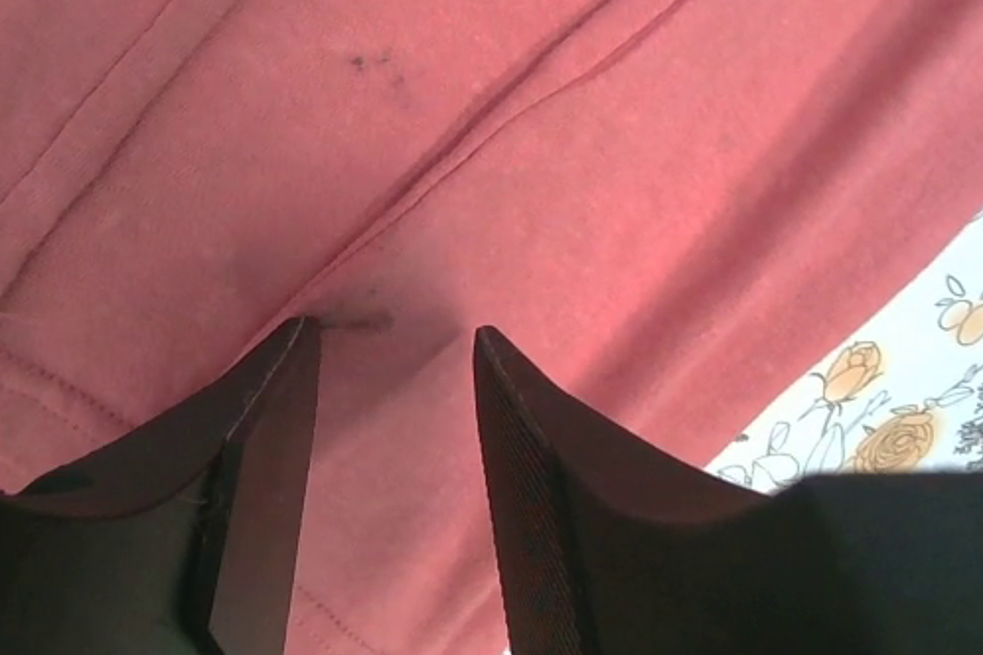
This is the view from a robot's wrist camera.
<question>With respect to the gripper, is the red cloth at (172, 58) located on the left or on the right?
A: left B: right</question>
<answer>A</answer>
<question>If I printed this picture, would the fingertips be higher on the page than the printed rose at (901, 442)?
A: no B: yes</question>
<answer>B</answer>
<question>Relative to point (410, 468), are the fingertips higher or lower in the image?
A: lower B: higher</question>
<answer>B</answer>
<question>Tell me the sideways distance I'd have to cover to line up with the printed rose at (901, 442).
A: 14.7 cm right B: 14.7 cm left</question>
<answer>A</answer>
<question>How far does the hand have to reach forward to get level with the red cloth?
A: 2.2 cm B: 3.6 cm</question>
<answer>A</answer>
